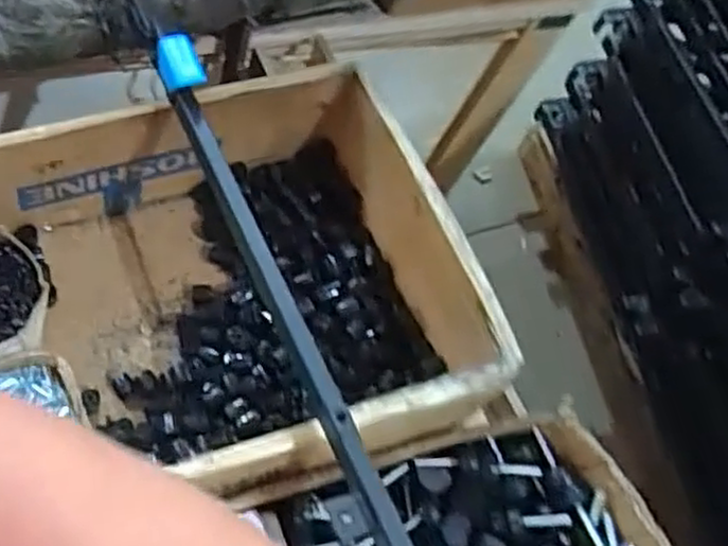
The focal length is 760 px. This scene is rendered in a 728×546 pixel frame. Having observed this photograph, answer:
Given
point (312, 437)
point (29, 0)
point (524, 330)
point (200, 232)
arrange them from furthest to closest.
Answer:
point (524, 330) → point (200, 232) → point (29, 0) → point (312, 437)

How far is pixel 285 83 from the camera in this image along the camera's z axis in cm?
75.1

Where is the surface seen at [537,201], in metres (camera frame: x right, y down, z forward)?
(0.371, -0.170, 1.886)

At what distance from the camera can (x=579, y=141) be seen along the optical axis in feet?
5.857

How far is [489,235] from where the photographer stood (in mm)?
1845

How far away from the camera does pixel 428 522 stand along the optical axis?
2.385 ft

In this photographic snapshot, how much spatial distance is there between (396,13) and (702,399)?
2.619 ft

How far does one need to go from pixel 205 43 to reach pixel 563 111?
0.956 m

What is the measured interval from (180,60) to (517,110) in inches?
48.72

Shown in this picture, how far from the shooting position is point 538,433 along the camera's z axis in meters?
0.738

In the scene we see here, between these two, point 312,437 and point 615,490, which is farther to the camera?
point 615,490

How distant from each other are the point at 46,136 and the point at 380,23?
59.8cm

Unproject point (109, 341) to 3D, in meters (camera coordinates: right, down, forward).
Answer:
(-0.267, 0.074, 0.774)

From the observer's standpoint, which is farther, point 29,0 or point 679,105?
point 679,105

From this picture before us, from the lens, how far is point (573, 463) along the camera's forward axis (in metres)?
0.732

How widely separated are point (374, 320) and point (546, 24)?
2.203ft

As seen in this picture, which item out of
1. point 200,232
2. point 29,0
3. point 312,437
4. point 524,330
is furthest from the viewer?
point 524,330

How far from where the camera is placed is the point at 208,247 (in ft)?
2.756

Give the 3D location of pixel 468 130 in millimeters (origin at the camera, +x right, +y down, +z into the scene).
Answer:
(179, -265, 1472)

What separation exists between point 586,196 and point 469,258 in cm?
119.4

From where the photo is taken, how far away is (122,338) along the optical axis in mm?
779

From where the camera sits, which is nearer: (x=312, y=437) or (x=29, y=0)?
(x=312, y=437)

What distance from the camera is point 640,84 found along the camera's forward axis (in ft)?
5.311
